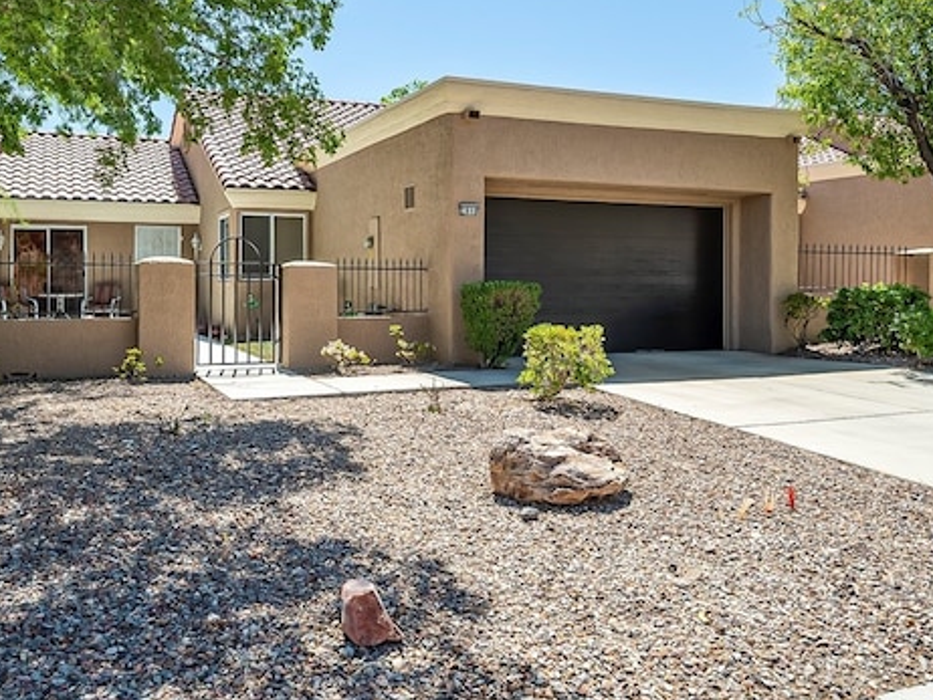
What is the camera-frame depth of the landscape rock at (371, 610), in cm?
347.9
